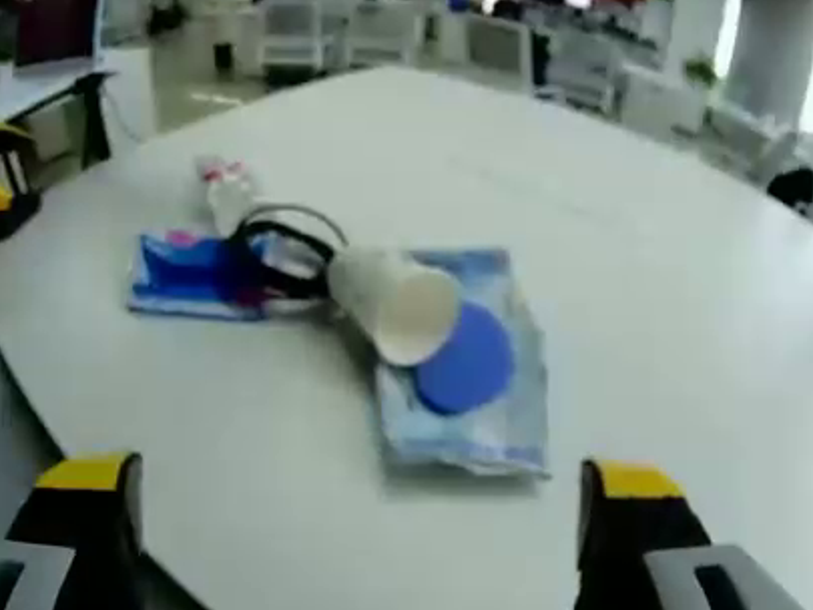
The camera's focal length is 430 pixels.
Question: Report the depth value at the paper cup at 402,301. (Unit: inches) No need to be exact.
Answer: It's roughly 10 inches from the lens.

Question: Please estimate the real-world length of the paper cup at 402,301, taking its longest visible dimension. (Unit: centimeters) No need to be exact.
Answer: It's about 9 centimeters long.

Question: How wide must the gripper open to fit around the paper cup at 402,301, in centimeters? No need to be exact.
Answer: Close to 5 centimeters.

